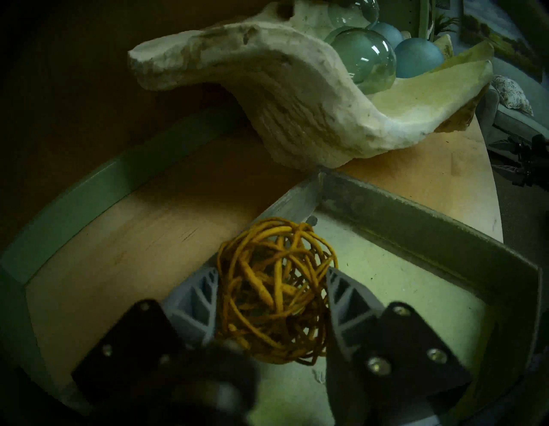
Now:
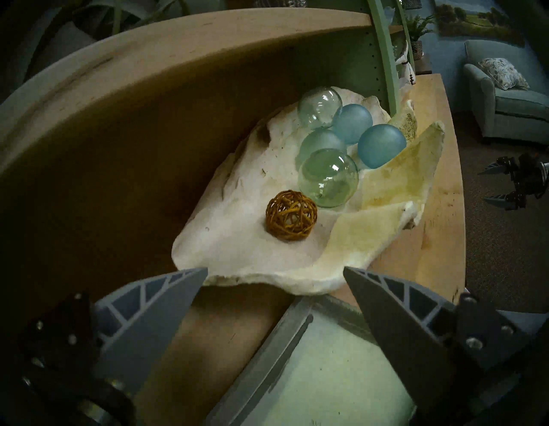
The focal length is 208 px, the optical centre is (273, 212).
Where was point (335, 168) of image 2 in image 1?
[376, 51]
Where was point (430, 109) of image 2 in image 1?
hidden
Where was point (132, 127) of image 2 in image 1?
out of view
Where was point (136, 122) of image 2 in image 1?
out of view
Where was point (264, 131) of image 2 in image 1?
[285, 7]
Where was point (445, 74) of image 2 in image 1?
hidden
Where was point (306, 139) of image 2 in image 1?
[333, 32]
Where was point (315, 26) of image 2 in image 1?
out of view
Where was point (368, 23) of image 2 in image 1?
out of view
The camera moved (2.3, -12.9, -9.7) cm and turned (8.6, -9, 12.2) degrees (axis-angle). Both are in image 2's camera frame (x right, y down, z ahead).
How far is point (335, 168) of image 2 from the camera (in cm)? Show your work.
In image 1: (376, 51)
Lens distortion: too large to triangulate
Estimated depth ≈ 34.6 cm
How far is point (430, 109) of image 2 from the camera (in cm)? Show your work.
In image 1: hidden, so can't triangulate
Estimated depth ≈ 68.8 cm
